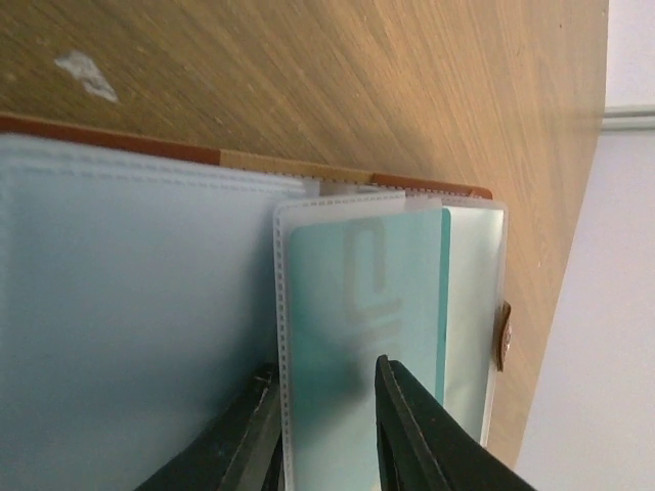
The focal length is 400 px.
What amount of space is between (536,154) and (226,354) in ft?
0.90

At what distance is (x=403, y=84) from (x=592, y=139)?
0.47 meters

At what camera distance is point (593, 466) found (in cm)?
42.8

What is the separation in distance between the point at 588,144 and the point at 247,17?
51.6 centimetres

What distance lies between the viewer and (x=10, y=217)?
0.05m

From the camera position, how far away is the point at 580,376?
0.47m

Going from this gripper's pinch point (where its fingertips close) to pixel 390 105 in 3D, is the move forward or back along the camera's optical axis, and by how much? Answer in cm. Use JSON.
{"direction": "forward", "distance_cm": 2.8}

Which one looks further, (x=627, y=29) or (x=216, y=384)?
(x=627, y=29)

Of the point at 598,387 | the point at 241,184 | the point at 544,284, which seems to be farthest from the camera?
the point at 598,387

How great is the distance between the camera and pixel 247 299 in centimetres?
8.2

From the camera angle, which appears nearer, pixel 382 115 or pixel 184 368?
pixel 184 368

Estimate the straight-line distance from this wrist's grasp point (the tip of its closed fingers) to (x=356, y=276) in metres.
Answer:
0.03

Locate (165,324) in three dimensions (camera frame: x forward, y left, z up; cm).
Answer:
(6.8, 2.8, -1.3)

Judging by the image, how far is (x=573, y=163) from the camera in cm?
40.2

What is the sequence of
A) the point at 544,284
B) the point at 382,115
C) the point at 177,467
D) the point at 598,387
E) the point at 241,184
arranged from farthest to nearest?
the point at 598,387, the point at 544,284, the point at 382,115, the point at 241,184, the point at 177,467

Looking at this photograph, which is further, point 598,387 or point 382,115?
point 598,387

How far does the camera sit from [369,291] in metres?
0.11

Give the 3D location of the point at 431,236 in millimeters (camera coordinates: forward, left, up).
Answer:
(136, -35, 4)

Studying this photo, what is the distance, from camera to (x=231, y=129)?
80mm

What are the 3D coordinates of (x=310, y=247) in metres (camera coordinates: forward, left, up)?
(0.091, 0.004, 0.000)

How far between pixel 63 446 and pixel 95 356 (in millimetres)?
14

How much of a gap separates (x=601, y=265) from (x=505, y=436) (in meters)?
0.29

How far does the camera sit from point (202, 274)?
0.07 metres

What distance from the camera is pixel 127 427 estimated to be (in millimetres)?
66

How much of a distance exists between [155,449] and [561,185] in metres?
0.40

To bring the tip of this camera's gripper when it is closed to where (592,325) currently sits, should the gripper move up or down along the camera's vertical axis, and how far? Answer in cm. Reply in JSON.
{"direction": "down", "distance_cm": 6.4}

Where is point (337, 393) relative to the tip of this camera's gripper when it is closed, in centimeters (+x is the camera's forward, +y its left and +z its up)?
(0.8, -0.2, -0.5)
